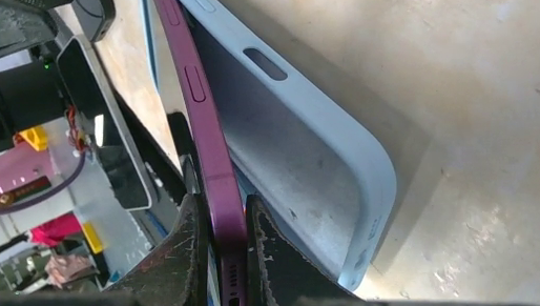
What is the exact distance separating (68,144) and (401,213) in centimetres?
59.0

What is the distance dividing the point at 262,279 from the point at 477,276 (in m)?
0.07

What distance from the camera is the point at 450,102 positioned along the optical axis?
0.362ft

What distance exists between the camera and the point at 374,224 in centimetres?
13.2

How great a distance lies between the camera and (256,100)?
5.64 inches

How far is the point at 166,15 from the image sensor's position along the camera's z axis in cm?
15.4

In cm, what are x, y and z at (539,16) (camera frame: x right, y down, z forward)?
(5.0, -2.6, 8.7)

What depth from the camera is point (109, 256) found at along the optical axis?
0.71 meters

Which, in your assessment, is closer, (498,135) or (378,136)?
(498,135)

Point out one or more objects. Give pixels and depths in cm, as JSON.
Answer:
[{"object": "phone case", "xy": [307, 149], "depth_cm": 13.1}]

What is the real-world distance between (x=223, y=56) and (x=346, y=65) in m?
0.04

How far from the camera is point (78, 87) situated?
1.266 ft

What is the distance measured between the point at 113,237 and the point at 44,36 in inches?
18.46

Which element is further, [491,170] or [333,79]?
[333,79]

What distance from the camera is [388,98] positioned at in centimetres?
12.5

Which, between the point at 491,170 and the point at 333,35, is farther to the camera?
the point at 333,35

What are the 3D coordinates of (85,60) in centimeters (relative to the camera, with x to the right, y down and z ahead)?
(-14.3, -7.2, 34.3)

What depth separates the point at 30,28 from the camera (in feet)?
0.57
